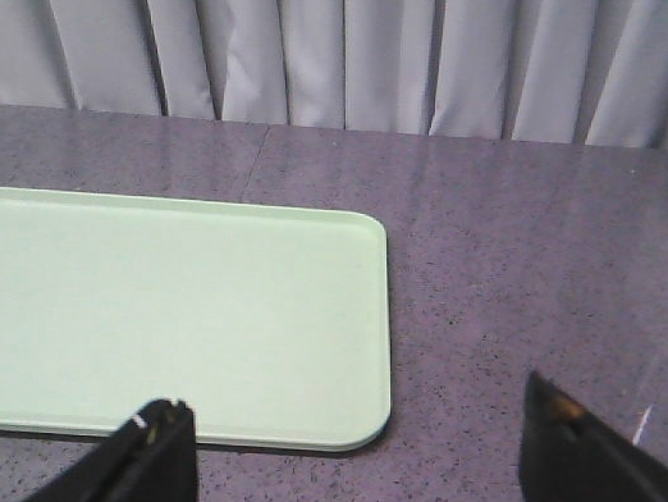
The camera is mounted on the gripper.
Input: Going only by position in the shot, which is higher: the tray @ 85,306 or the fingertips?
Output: the tray @ 85,306
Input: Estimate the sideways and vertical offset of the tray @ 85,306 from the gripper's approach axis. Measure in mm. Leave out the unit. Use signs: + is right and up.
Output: -187, -113
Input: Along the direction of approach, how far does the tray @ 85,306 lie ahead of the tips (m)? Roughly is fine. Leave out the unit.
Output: 0.31
